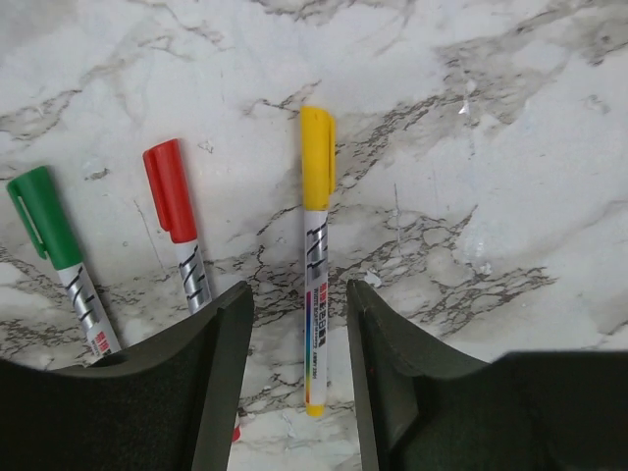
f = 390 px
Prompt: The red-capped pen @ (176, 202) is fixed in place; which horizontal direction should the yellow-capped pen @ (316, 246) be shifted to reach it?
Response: left

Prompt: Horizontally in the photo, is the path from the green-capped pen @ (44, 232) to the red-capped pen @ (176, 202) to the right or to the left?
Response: right

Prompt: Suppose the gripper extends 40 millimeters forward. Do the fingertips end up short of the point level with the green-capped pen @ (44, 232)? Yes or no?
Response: No

